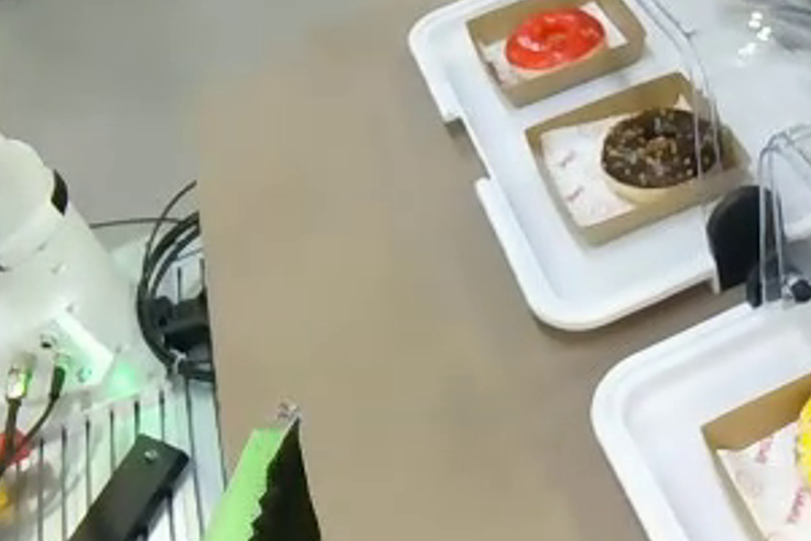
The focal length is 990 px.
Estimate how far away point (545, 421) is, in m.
0.628
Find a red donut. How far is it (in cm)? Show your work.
Location: (556, 39)
Opposite edges: (508, 54), (600, 23)
Size in pixels = √((600 − 508)² + (54 − 23)²) = 97 px
Physical size ≈ 8.7 cm
Distance = focal length × physical size / size in pixels = 990 × 8.7 / 97 = 88.8 cm
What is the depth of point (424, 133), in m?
0.886
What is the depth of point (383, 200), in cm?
82.9
